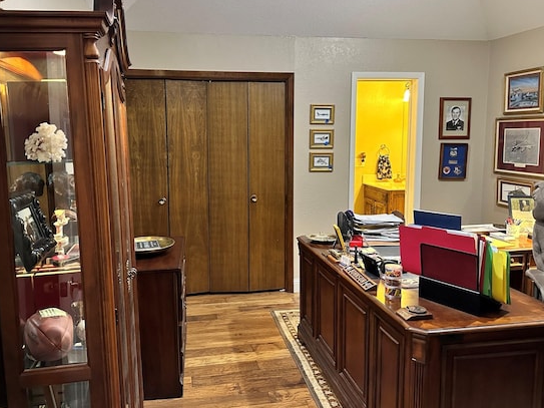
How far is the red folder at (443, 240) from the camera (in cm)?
184.9
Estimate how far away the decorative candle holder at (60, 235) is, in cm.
126.4
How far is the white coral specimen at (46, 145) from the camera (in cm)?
119.7
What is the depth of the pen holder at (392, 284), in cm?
192.4
